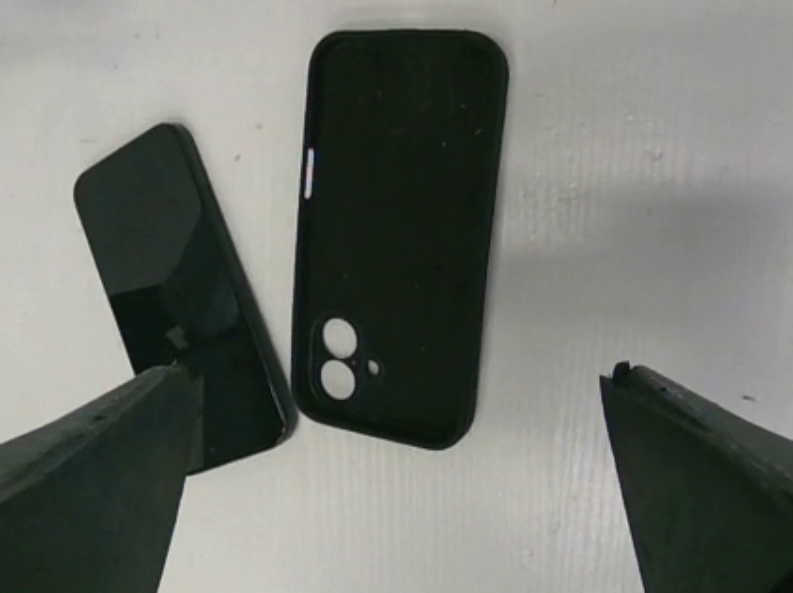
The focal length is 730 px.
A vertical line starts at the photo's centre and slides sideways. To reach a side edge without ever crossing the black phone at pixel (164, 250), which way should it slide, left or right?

Right

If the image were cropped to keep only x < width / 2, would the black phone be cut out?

No

